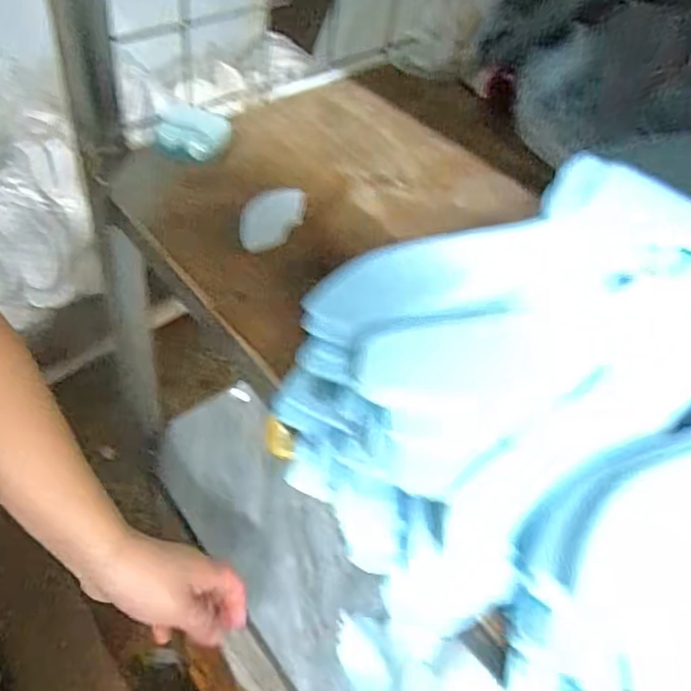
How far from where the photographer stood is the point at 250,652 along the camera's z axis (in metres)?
0.972

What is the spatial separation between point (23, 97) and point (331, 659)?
1389mm

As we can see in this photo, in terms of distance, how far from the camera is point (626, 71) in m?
0.435

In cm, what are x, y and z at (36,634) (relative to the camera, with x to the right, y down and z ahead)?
(-55.8, 51.2, 111.3)

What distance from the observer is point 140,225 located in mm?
384

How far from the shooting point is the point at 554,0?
0.496 m

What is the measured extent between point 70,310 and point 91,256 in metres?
0.153

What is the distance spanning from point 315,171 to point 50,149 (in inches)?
50.34

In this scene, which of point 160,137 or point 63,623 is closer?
point 160,137

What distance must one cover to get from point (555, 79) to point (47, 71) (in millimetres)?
1276

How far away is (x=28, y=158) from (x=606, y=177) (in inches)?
60.00

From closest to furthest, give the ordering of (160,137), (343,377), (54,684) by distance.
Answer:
(343,377) < (160,137) < (54,684)

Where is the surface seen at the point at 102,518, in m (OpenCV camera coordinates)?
(-0.174, 0.121, 0.438)

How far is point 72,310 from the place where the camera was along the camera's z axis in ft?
5.105

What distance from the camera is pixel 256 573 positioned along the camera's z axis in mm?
659

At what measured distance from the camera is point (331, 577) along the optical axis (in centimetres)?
65.7

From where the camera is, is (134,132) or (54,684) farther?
(54,684)

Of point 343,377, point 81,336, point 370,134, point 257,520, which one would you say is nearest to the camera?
point 343,377

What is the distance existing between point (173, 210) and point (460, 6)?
0.393 metres

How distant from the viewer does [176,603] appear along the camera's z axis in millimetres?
461

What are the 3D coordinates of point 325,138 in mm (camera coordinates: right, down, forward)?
(-17, -161, 469)

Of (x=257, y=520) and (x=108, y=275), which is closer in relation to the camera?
(x=108, y=275)

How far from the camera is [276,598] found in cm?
63.3
